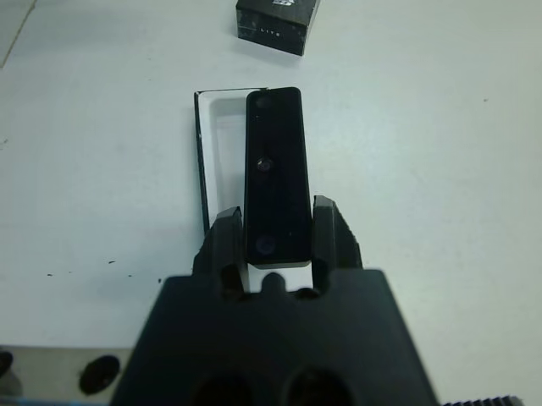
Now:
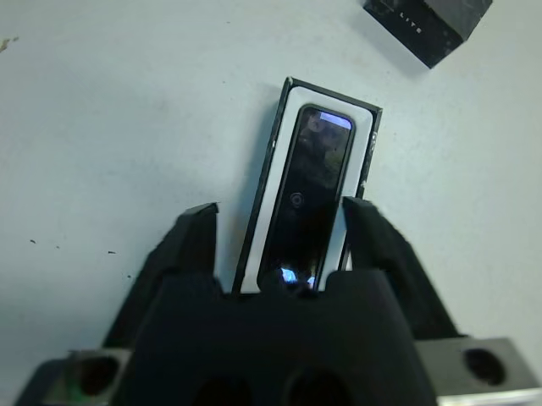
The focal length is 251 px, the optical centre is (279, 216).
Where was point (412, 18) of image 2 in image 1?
[269, 28]
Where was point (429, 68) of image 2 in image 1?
[300, 55]
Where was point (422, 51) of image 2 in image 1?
[289, 47]
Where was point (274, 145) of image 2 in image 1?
[200, 136]
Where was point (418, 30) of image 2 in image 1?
[277, 34]
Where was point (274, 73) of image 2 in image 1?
[191, 98]
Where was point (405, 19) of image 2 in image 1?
[265, 31]
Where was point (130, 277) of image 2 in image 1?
[128, 275]
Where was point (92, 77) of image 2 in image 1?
[65, 145]
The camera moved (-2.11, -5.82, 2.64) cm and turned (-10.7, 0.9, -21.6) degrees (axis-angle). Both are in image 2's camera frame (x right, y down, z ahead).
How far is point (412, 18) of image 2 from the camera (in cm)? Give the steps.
Match in image 1: (269, 28)
Lens distortion: small
Corrected for the turn = (269, 28) rotated by (10.7, -0.9, 21.6) degrees = (355, -45)
Disparity in y = -45 − 18 = -63 px
Pixels from centre = -45 − 216 = -261 px
Depth = (focal length × move down − pixels from centre × move ahead) ÷ disparity = (251 × (-5.82) − (-261) × 2.64) ÷ (-63) = (-1460.82 − (-689.04)) ÷ (-63) = -771.78 ÷ (-63) = 12.3 cm
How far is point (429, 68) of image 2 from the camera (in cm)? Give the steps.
Match in image 1: (300, 55)
Lens distortion: small
Corrected for the turn = (300, 55) rotated by (10.7, -0.9, 21.6) degrees = (375, 3)
Disparity in y = 3 − 68 = -65 px
Pixels from centre = 3 − 216 = -213 px
Depth = (focal length × move down − pixels from centre × move ahead) ÷ disparity = (251 × (-5.82) − (-213) × 2.64) ÷ (-65) = (-1460.82 − (-562.32)) ÷ (-65) = -898.5 ÷ (-65) = 13.8 cm
